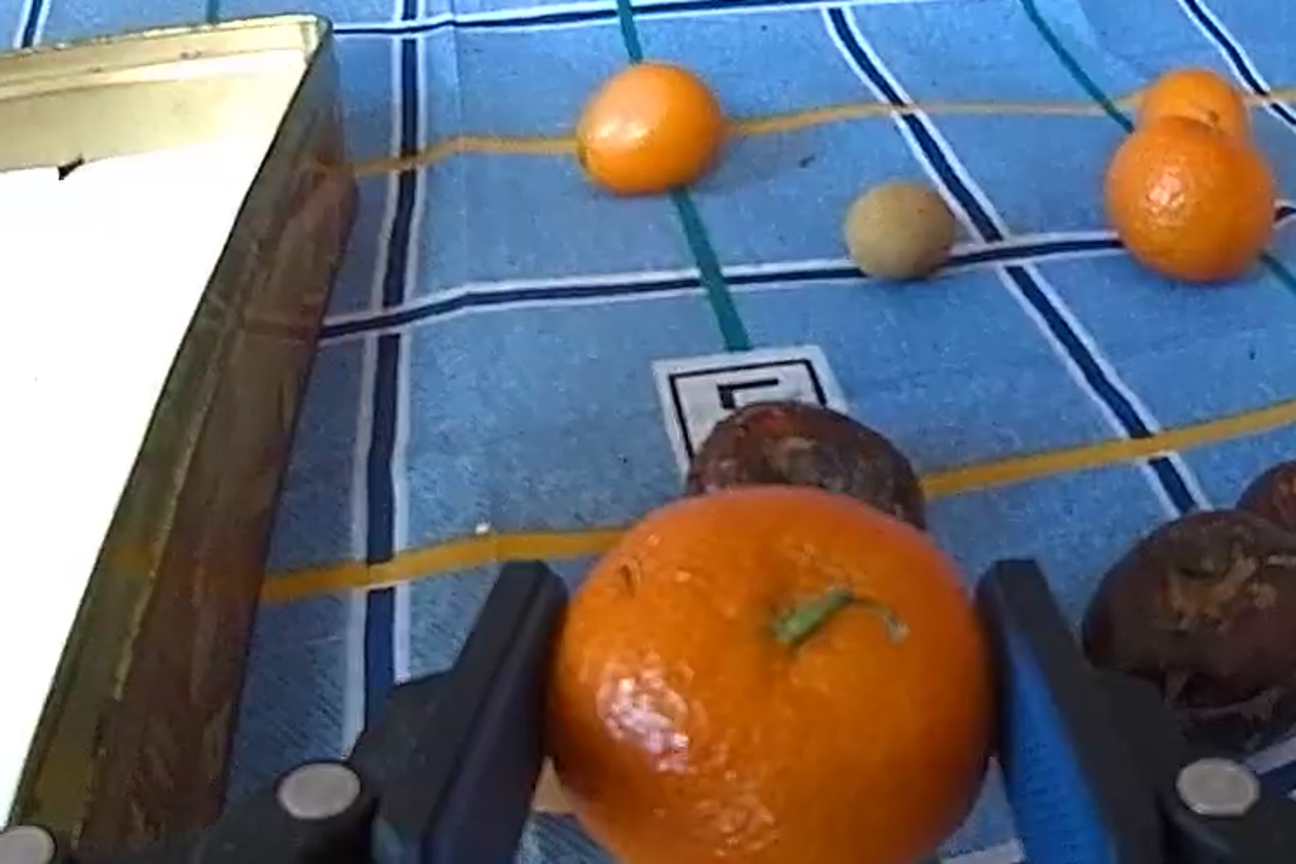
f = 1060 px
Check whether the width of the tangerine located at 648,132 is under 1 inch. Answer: No
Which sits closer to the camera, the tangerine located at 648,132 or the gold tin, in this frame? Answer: The gold tin
